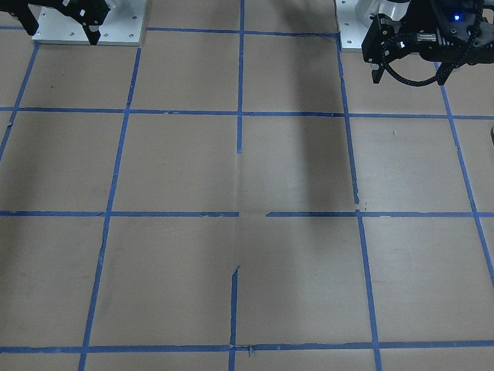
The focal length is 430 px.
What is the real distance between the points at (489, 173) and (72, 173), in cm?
86.3
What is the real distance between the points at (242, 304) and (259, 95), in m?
0.458
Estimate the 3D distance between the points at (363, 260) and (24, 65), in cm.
87.2
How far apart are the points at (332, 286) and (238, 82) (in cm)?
49.9
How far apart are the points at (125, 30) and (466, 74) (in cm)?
83.6
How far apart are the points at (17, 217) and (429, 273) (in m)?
0.786
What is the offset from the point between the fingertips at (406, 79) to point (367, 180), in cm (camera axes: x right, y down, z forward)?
0.6, 16.3, 28.9
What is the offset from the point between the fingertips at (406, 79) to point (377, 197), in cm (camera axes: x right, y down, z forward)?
2.4, 19.6, 27.0
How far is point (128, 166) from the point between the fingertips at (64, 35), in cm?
34.4
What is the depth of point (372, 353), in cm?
74.0
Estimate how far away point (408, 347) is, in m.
0.746
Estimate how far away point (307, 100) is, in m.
0.997
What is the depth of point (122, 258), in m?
0.798
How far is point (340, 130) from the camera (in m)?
0.956
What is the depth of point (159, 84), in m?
0.999
